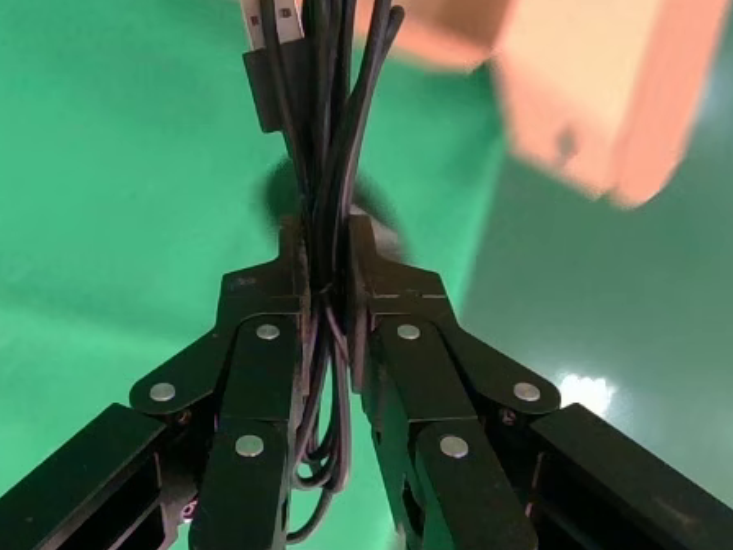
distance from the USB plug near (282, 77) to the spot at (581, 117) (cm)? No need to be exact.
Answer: 37 centimetres
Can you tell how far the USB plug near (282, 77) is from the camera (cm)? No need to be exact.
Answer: 14 centimetres
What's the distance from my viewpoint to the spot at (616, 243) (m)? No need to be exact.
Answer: 0.51 metres
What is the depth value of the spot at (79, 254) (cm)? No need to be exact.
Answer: 35 centimetres
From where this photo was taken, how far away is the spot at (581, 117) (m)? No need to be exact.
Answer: 0.47 metres
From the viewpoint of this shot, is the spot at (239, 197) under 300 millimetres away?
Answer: no
